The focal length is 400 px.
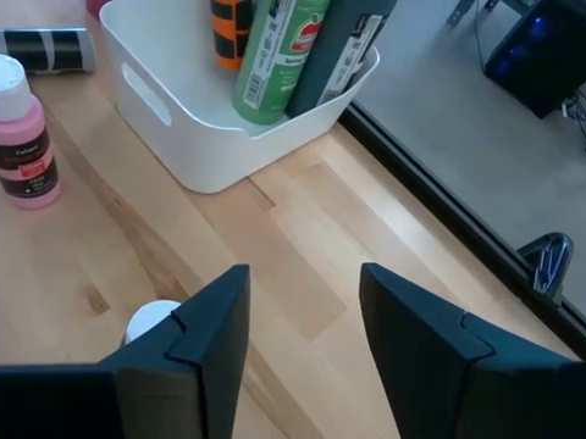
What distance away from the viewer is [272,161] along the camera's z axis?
34.0 centimetres

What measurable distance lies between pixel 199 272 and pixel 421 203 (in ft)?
0.722

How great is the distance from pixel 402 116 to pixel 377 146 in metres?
1.660

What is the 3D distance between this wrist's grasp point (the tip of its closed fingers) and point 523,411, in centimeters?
6.3

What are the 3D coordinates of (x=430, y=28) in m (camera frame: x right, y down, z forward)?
(0.866, -1.207, 2.521)

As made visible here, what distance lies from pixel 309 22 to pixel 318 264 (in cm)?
17.7

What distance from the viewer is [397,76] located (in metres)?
2.117

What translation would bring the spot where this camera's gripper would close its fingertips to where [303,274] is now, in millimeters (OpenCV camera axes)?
(2, 24, 187)

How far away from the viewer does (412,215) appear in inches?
14.44

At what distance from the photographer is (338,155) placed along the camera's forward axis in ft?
1.241

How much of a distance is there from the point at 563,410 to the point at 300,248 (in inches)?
10.40

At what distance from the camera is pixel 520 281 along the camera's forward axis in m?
0.348

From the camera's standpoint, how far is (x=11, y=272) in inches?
9.09

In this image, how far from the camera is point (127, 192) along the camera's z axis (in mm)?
285

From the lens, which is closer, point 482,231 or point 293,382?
point 293,382

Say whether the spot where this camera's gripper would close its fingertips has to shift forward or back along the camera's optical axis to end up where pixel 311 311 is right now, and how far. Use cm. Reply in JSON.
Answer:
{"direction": "forward", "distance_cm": 17.3}

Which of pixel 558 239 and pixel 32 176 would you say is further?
pixel 558 239

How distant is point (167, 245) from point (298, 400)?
0.437 ft

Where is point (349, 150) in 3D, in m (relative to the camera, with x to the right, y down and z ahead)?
(0.055, -0.067, 0.388)

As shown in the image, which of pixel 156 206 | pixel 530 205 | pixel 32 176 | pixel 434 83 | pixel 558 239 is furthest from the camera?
pixel 434 83

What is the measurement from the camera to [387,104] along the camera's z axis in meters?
1.952

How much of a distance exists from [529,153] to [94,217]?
2289mm

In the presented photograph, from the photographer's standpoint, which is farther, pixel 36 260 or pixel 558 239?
pixel 558 239

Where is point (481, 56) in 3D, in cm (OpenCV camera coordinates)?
(118.0, -102.1, 251.5)

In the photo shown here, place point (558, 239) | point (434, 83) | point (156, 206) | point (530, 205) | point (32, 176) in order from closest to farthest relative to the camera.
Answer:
point (32, 176), point (156, 206), point (558, 239), point (530, 205), point (434, 83)

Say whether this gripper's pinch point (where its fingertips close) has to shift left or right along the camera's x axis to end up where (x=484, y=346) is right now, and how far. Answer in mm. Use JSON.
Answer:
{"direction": "right", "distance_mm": 25}

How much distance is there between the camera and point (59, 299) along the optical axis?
0.232 meters
